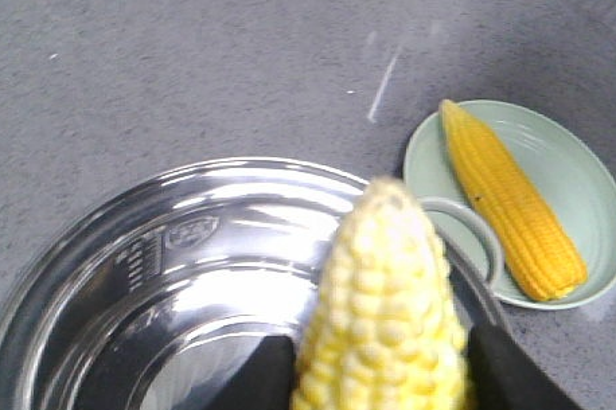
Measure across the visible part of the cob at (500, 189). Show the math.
Physical size ≈ 18.0 cm
Edge pixels: (447, 100), (564, 296)
Size in pixels = sqrt((564 - 447)^2 + (296 - 100)^2) = 228 px
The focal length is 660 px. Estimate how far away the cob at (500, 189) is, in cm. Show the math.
Distance from the camera = focal length * physical size / size in pixels = 660 * 18.0 / 228 = 52.1 cm
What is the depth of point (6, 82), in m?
0.480
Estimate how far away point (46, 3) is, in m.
0.529
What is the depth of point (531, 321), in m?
0.490
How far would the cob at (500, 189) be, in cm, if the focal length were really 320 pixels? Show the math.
Distance from the camera = focal length * physical size / size in pixels = 320 * 18.0 / 228 = 25.3 cm
